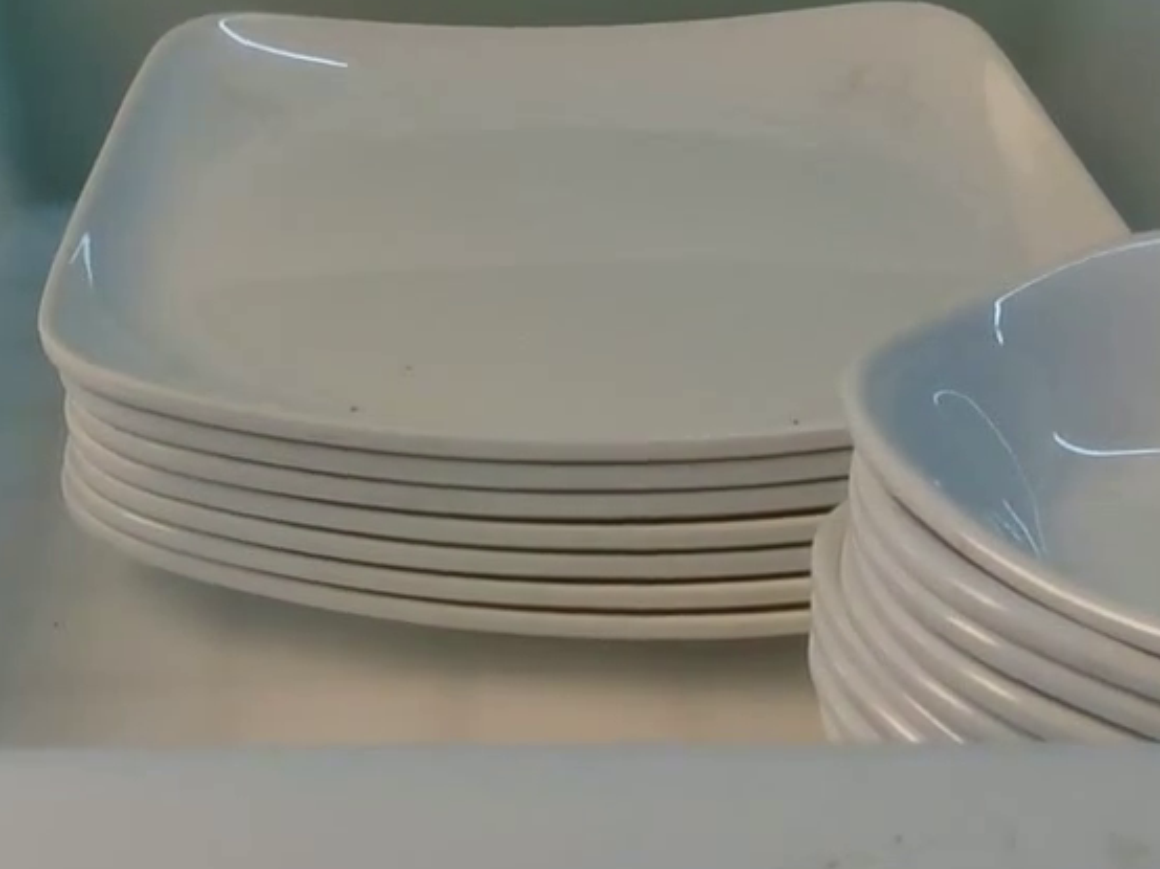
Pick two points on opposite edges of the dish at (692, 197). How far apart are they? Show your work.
Real span ≈ 24.0 cm
Edge pixels: (66, 244), (1121, 227)
Span in the image = √((1121 − 66)² + (244 − 227)²) = 1055 px
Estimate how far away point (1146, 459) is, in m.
0.32
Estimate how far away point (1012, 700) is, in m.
0.26
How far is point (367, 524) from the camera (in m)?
0.37
